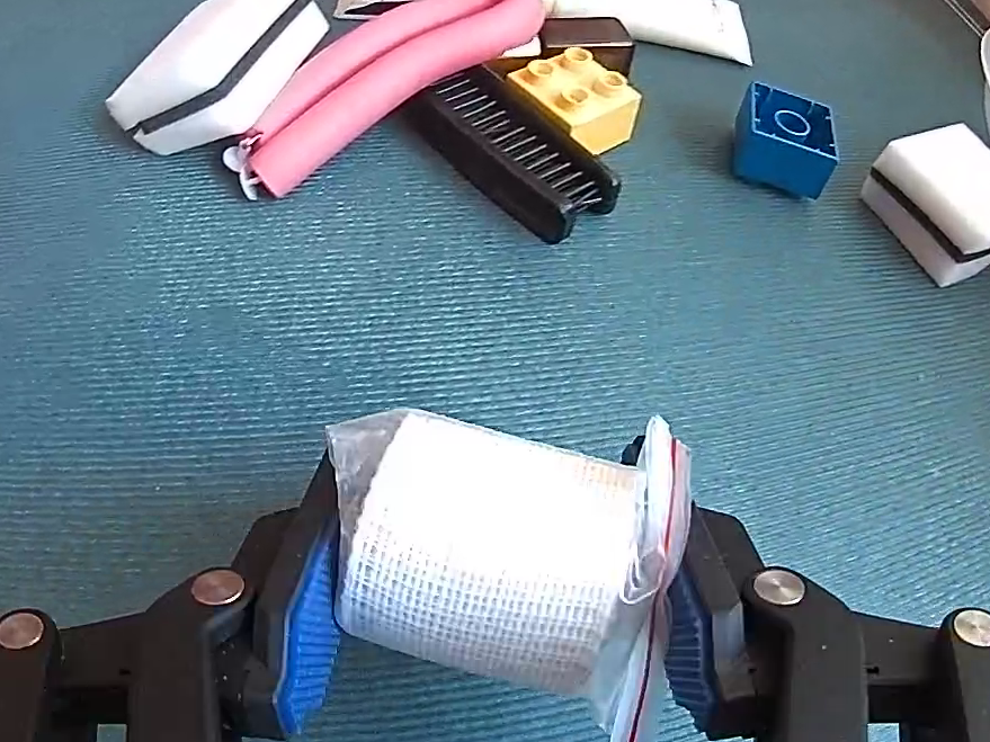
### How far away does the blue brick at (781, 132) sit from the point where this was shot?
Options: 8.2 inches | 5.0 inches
8.2 inches

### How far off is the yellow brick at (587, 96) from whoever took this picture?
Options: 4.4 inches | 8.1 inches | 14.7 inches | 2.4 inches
8.1 inches

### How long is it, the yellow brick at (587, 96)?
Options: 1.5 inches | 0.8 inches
1.5 inches

